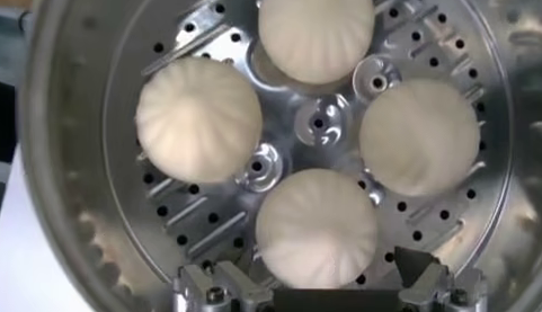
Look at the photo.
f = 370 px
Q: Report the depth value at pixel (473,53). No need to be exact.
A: around 10 in
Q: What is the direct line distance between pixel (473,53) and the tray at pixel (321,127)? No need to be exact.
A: around 5 in
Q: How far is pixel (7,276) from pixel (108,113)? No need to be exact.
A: around 10 in
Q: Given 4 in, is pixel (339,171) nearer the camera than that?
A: no
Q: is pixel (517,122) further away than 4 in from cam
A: yes
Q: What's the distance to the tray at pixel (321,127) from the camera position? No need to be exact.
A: around 10 in
